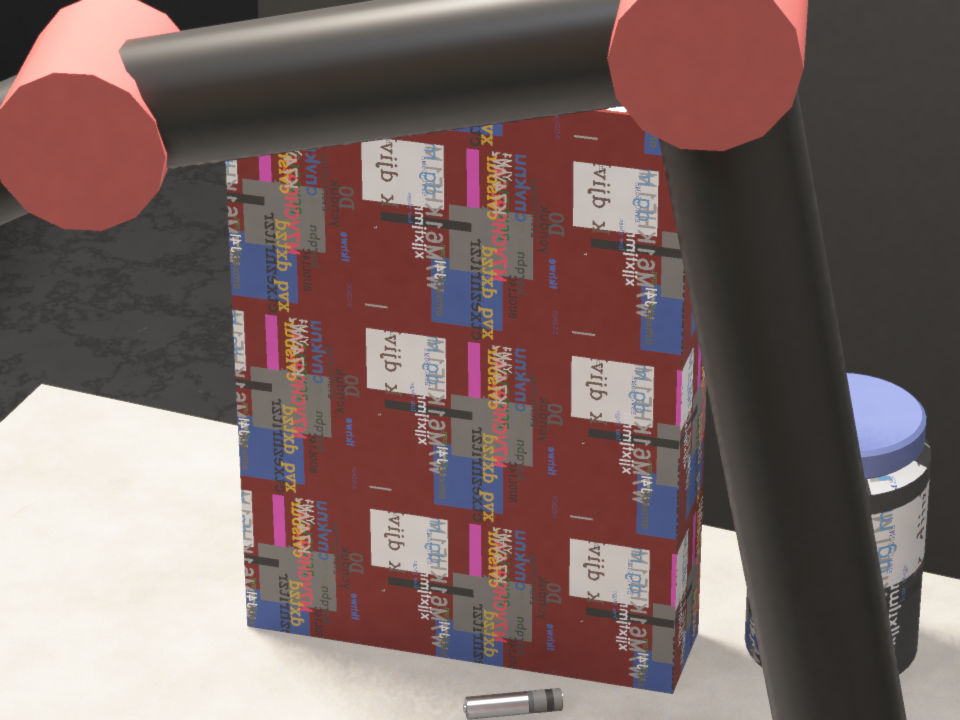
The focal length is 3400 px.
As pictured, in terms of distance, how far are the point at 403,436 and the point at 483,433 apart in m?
0.038

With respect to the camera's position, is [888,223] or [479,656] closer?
[479,656]

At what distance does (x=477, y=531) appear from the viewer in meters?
1.552

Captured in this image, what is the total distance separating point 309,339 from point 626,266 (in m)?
0.156

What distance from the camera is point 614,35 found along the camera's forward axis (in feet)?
3.180

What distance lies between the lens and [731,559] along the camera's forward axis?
5.463 ft

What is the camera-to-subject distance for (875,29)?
186.4cm

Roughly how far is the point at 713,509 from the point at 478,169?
24.91 inches

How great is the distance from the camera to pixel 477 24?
100.9cm

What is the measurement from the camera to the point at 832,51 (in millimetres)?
1880

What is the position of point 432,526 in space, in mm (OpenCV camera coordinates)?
(-22, 76, 1557)

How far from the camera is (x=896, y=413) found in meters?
1.530

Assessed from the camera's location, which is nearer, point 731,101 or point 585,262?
point 731,101

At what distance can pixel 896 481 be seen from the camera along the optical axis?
1.513m

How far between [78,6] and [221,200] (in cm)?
258.3

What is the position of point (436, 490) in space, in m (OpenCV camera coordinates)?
(-0.020, 0.059, 1.547)

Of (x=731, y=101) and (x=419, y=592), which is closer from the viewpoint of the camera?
(x=731, y=101)

